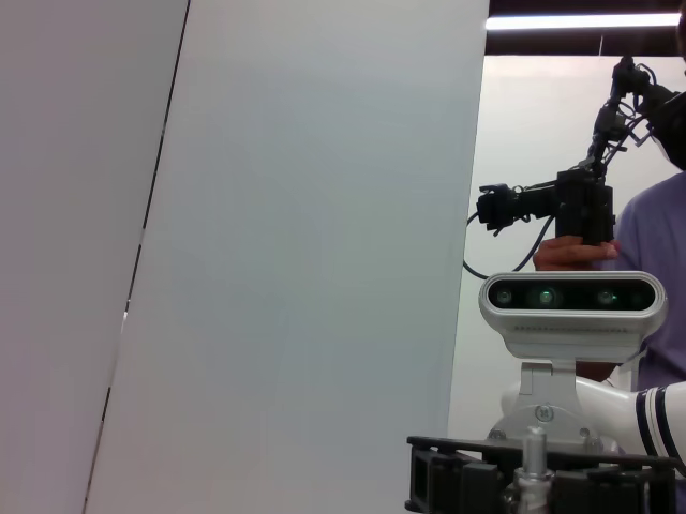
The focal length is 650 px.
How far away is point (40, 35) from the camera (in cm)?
60.5

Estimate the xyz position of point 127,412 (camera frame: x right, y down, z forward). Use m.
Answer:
(-0.248, 0.182, 0.780)

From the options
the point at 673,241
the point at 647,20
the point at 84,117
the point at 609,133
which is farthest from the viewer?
the point at 647,20

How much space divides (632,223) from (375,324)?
48.3 centimetres

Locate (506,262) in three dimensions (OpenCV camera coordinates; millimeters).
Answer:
(642, 12, 2462)

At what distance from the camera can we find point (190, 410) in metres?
0.772

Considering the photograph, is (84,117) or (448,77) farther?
(448,77)

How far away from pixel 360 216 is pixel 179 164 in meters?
0.245

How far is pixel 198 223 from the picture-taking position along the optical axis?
2.689 feet

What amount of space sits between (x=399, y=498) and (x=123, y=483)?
1.042 ft

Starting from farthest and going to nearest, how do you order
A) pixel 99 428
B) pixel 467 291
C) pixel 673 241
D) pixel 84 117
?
pixel 467 291 > pixel 673 241 > pixel 99 428 > pixel 84 117

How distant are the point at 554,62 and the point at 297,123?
2143 millimetres

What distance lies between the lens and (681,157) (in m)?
1.085

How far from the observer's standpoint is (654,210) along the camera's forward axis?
0.966 meters

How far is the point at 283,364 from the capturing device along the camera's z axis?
76.9 centimetres

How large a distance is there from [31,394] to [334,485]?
0.331 m

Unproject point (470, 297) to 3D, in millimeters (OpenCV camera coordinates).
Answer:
(502, 140, 2441)

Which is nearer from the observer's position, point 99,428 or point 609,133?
point 99,428

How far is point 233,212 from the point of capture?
32.14 inches

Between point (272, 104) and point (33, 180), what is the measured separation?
12.67 inches

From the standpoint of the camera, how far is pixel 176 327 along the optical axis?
0.796 metres

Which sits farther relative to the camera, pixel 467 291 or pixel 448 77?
pixel 467 291

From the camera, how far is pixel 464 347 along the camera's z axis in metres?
2.406
